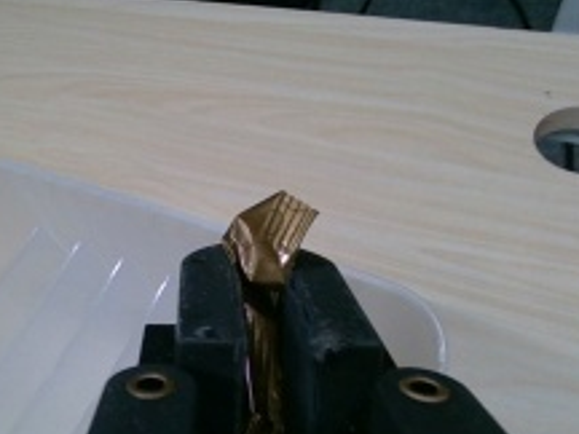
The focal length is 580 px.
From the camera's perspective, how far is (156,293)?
0.299 metres

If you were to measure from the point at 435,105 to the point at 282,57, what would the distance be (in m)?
0.110

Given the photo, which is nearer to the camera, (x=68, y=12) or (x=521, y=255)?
(x=521, y=255)

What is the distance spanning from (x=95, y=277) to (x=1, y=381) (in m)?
0.071

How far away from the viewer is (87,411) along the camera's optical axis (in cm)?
27.2

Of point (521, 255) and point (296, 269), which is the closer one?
point (296, 269)

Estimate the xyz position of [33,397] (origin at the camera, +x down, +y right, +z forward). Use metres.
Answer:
(0.093, -0.131, 0.277)

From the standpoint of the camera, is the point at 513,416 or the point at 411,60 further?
the point at 411,60

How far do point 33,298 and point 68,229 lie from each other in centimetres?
4.3

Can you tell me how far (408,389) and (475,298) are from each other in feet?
0.758

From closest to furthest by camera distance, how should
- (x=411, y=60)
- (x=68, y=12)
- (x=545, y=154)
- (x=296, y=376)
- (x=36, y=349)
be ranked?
1. (x=296, y=376)
2. (x=36, y=349)
3. (x=545, y=154)
4. (x=411, y=60)
5. (x=68, y=12)

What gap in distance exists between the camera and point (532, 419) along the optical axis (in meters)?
0.257

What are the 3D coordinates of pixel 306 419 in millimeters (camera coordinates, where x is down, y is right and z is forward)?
(27, 2, 78)

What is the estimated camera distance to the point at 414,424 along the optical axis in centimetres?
6.5

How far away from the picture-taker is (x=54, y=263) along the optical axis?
294 mm

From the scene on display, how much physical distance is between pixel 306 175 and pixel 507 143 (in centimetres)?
10.9

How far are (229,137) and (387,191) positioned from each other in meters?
0.107

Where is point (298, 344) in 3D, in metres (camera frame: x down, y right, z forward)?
(0.018, 0.001, 0.083)

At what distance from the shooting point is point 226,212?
339mm

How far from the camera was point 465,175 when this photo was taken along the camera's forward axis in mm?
334

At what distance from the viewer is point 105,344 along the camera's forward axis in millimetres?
290

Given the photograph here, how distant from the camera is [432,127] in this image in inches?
14.02

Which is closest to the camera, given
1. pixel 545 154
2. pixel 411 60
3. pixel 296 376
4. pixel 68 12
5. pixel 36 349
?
pixel 296 376
